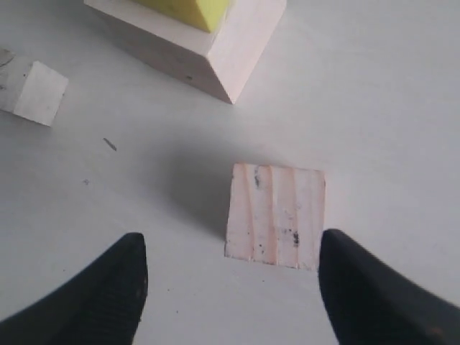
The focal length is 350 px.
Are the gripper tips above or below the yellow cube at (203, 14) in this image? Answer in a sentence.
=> The gripper tips appear below the yellow cube at (203, 14) in the image.
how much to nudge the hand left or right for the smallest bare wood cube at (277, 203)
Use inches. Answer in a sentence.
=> Laterally, the smallest bare wood cube at (277, 203) lies away from the gripper tips by 1.0 inches to the right.
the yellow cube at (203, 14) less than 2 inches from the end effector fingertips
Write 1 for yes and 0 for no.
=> 0
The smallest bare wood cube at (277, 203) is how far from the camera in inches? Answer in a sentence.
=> The depth of the smallest bare wood cube at (277, 203) is 7.3 inches.
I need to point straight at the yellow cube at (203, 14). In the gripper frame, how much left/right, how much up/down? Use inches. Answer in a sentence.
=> The in-plane displacement from the gripper axis to the yellow cube at (203, 14) amounts to 0.5 inches to the left and 3.1 inches up.
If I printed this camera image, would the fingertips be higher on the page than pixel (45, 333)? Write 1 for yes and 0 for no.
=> 1.
